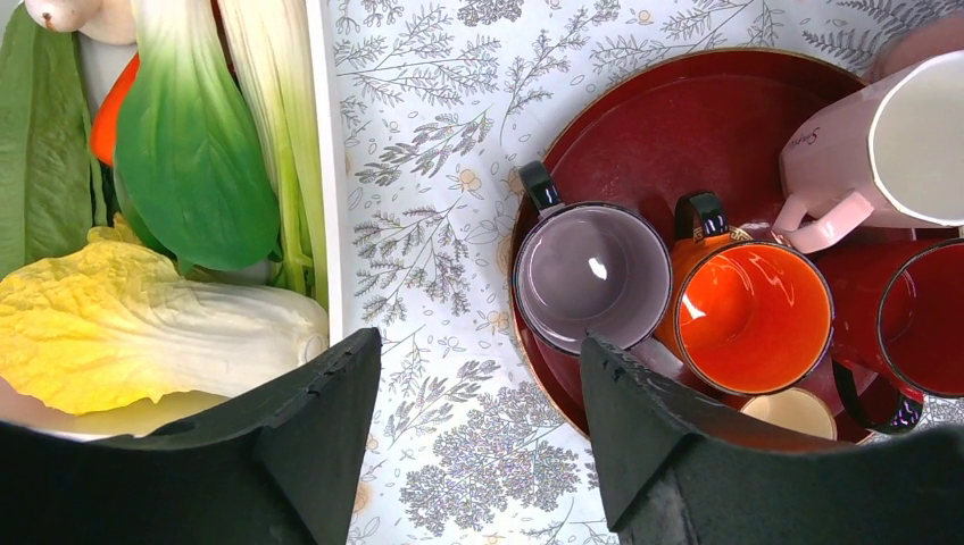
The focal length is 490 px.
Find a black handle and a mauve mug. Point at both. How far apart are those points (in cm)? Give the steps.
Black handle: at (533, 173), depth ≈ 28.9 cm
Mauve mug: at (593, 277), depth ≈ 30.7 cm
Difference in the image plane ≈ 7.3 cm
Depth difference = 30.7 − 28.9 = 1.8 cm
Total distance = √(difference in the image plane² + depth difference²) = √(7.3² + 1.8²) = 7.5 cm
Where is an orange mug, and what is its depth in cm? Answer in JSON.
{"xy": [745, 328], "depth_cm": 33.7}
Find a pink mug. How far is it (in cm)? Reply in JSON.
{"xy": [872, 158], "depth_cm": 23.6}
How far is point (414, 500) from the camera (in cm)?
39.3
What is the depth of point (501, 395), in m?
0.379
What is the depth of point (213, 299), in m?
0.307
